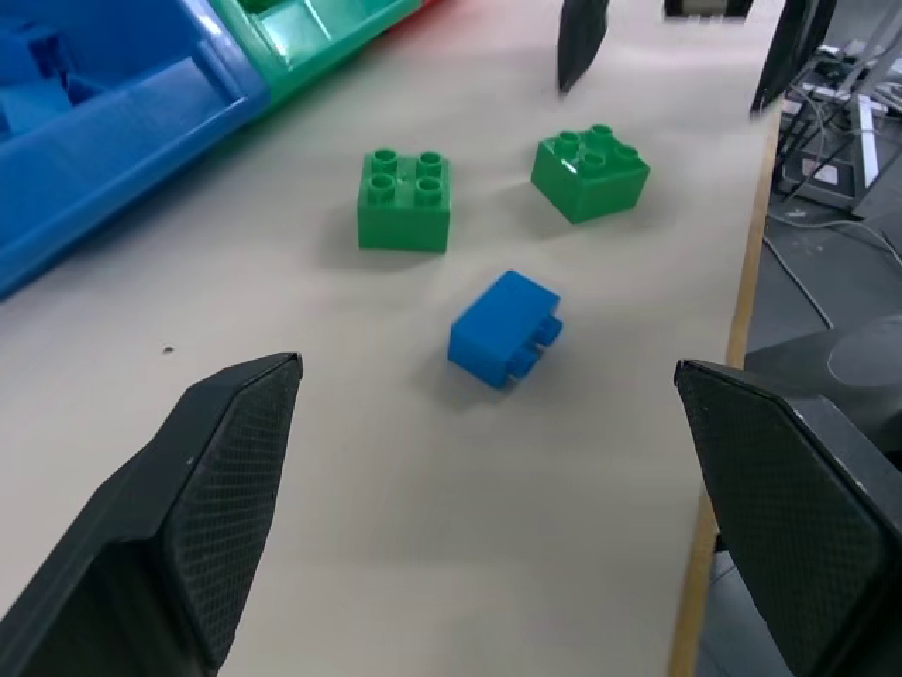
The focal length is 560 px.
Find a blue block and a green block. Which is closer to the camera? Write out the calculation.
Blue block: at (502, 332), depth ≈ 16.2 cm
Green block: at (589, 175), depth ≈ 21.4 cm
Compare the depths: 16.2 < 21.4
Closer: blue block
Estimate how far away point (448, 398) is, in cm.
16.4
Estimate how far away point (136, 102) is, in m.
0.177
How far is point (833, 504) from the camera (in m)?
0.063
